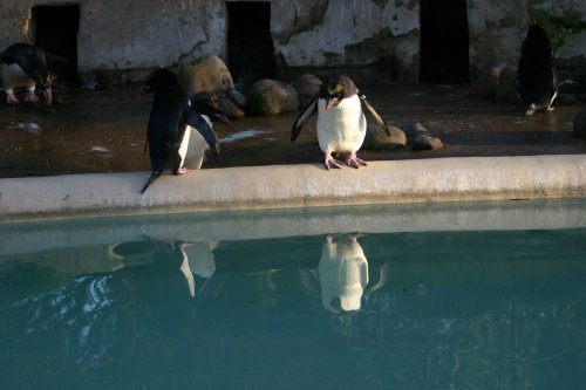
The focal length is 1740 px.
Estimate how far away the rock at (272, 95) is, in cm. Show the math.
Edges: (247, 97), (298, 97)
Real size: about 36.9 cm
Size in the image = 298 - 247 = 51 px
Distance from the camera = focal length * real size / size in the image = 1740 * 36.9 / 51 = 1258.9 cm
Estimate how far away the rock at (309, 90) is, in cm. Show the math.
Edges: (322, 82), (298, 106)
Real size: about 26.1 cm
Size in the image = sqrt((322 - 298)^2 + (106 - 82)^2) = 34 px
Distance from the camera = focal length * real size / size in the image = 1740 * 26.1 / 34 = 1335.7 cm
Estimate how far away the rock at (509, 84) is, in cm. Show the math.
Edges: (512, 66), (506, 103)
Real size: about 27.7 cm
Size in the image = sqrt((512 - 506)^2 + (103 - 66)^2) = 37 px
Distance from the camera = focal length * real size / size in the image = 1740 * 27.7 / 37 = 1302.6 cm
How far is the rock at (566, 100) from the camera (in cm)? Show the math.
Edges: (554, 101), (578, 101)
Real size: about 17.8 cm
Size in the image = 578 - 554 = 24 px
Distance from the camera = focal length * real size / size in the image = 1740 * 17.8 / 24 = 1290.5 cm
